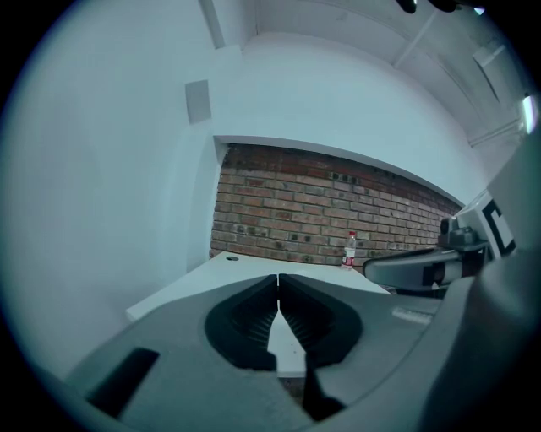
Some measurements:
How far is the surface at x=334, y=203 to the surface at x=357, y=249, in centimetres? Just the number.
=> 34.0
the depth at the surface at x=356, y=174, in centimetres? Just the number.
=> 74.5
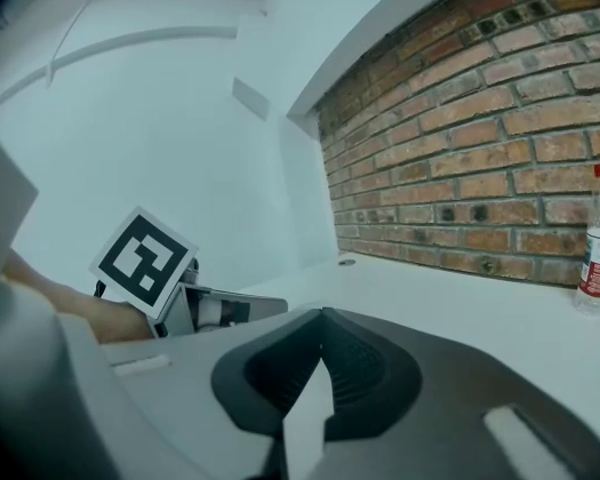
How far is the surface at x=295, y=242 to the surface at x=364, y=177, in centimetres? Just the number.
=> 39.3
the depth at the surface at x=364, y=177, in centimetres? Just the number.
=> 55.5
